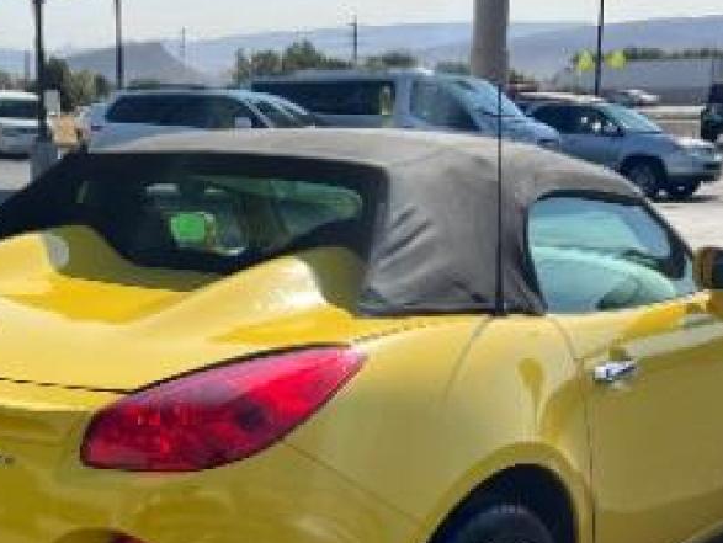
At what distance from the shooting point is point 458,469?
2682 millimetres

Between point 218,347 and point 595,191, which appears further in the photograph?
point 595,191

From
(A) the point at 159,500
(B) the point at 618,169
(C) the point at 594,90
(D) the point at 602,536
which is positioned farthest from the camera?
(C) the point at 594,90

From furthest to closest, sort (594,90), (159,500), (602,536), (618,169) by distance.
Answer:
(594,90) → (618,169) → (602,536) → (159,500)

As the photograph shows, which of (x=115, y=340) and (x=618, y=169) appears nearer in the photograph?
(x=115, y=340)

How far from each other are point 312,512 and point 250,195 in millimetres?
1434

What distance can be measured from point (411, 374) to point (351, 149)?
991 millimetres

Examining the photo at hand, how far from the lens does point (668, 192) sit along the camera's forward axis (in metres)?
24.3

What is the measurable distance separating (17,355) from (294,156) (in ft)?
3.69

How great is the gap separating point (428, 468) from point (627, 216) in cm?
167

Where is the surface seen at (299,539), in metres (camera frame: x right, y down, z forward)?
(-0.10, 0.47, 2.37)

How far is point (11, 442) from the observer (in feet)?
7.88

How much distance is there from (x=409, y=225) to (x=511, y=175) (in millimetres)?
443

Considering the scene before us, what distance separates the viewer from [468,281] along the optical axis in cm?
312

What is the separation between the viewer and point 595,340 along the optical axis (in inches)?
132

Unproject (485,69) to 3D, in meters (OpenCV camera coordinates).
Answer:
(2.45, -4.04, 29.03)

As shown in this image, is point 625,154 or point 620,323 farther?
point 625,154

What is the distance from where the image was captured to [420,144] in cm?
356

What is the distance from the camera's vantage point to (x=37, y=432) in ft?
7.83

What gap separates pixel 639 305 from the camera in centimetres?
370

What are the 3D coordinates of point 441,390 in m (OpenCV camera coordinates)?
(0.16, 0.24, 2.73)

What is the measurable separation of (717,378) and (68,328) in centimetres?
192

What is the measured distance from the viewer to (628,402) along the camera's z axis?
11.2ft
